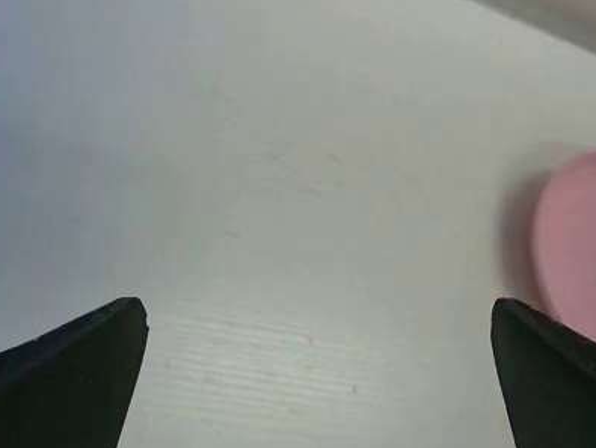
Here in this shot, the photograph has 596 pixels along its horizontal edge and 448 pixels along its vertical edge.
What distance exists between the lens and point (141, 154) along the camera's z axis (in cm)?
36.3

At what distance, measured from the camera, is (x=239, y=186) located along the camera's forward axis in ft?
1.248

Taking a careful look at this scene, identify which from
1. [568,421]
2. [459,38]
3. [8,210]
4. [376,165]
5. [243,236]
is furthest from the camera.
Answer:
[459,38]

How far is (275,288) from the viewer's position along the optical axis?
14.36 inches

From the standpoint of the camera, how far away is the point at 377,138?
0.437 m

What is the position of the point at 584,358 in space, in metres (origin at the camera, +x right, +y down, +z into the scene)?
(0.049, 0.023, 0.097)

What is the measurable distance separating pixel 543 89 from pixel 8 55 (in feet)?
1.410

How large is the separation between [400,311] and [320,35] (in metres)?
0.216

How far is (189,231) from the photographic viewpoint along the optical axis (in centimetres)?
35.8

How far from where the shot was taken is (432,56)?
0.488m

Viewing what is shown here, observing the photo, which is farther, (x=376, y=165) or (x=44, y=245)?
(x=376, y=165)

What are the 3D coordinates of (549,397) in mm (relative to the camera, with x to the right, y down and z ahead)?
(48, 33, 107)

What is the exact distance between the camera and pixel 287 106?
41.6 cm

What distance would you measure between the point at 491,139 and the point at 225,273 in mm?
258

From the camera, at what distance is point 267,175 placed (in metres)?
0.391

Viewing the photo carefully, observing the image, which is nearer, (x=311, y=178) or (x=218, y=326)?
(x=218, y=326)

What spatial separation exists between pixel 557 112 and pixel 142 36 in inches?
14.31

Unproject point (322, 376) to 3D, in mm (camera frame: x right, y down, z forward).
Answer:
(15, 93, 356)

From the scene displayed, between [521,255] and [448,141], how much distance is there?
107 mm

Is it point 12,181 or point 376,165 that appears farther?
point 376,165

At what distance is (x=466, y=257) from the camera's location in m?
0.429

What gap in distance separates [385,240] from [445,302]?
62 mm

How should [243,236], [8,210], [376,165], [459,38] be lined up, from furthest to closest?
1. [459,38]
2. [376,165]
3. [243,236]
4. [8,210]
